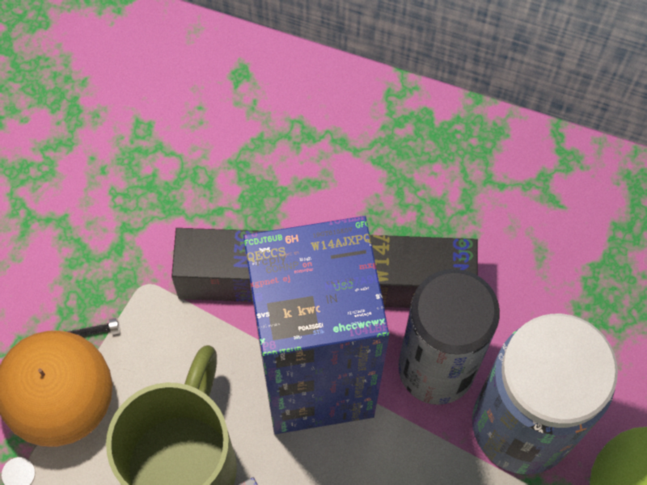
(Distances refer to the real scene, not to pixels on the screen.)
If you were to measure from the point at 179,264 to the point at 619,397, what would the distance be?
313 millimetres

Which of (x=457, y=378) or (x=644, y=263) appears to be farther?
(x=644, y=263)

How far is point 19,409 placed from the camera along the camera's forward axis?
0.810m

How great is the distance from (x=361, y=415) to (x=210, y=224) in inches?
7.04

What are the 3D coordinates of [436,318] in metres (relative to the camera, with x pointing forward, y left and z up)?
(0.758, -0.067, -0.045)

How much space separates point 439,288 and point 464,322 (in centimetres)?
2.5

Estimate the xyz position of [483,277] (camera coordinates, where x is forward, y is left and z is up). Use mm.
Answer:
(909, -113, -25)

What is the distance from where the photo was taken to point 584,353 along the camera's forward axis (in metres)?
0.737

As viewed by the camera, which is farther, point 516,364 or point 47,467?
point 47,467

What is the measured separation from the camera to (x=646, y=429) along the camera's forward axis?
2.682ft

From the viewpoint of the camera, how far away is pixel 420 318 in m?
0.757

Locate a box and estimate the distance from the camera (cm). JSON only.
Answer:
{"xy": [318, 322], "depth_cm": 69.0}

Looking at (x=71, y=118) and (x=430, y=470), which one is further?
(x=71, y=118)

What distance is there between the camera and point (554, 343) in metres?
0.739

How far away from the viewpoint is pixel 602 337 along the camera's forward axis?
741mm

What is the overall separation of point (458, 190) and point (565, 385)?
0.780ft

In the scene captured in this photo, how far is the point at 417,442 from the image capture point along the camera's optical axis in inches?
34.11

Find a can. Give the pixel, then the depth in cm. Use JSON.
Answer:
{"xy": [447, 335], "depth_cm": 75.4}

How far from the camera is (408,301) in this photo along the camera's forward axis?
34.85 inches
